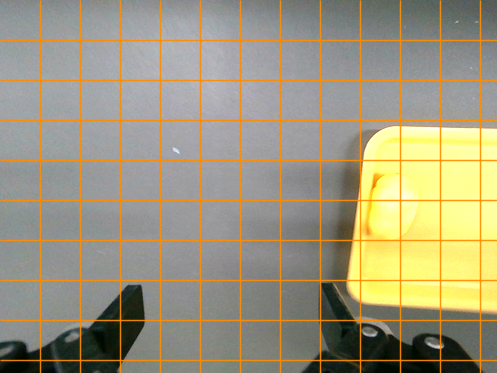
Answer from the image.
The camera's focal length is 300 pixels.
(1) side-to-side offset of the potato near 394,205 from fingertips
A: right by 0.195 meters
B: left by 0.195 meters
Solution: A
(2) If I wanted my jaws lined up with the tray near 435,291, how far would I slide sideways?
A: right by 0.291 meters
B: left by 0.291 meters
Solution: A
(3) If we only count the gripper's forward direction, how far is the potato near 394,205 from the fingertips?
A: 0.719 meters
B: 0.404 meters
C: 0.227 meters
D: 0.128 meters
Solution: C
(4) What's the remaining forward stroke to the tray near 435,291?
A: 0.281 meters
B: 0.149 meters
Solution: A
